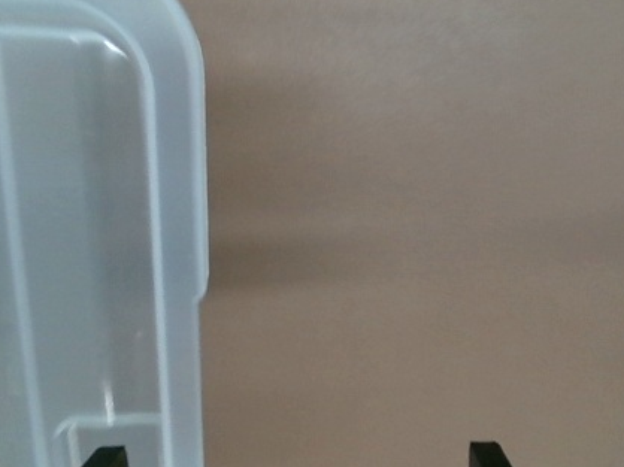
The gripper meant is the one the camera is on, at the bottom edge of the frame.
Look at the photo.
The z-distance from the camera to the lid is 30.0 cm.
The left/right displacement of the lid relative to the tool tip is 14.9 cm to the left.
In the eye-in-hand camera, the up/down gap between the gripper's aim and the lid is 14.4 cm up.
